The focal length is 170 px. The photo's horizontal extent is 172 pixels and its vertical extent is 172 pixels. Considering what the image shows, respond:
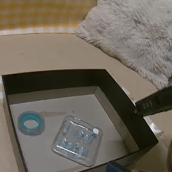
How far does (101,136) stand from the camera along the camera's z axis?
0.933 feet

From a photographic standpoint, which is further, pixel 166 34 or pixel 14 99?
pixel 166 34

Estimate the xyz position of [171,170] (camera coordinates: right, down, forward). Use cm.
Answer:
(18.4, 15.4, 28.6)

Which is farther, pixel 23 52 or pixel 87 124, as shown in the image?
pixel 23 52

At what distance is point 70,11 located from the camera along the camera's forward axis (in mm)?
555

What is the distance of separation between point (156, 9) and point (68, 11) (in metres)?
0.29

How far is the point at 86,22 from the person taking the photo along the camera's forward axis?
0.59 meters

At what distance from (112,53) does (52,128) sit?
36.1cm

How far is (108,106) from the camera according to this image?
0.33 metres

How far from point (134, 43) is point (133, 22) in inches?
2.57

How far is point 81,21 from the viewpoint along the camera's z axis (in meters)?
0.62

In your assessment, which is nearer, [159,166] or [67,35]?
[159,166]

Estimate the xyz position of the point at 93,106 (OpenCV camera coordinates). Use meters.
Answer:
(0.014, 0.040, 0.341)

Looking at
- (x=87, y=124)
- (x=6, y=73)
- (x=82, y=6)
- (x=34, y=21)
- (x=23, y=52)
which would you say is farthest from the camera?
(x=82, y=6)

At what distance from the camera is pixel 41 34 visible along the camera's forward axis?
1.805 ft

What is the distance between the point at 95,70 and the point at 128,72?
8.78 inches

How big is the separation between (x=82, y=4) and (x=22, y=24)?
0.22 m

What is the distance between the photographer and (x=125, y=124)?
296 millimetres

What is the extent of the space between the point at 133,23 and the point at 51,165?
453mm

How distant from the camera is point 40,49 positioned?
1.519 feet

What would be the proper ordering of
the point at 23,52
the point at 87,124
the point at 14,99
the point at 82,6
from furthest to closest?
the point at 82,6
the point at 23,52
the point at 87,124
the point at 14,99

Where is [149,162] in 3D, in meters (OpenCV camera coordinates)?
(0.127, 0.135, 0.282)

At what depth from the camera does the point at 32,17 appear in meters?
0.50
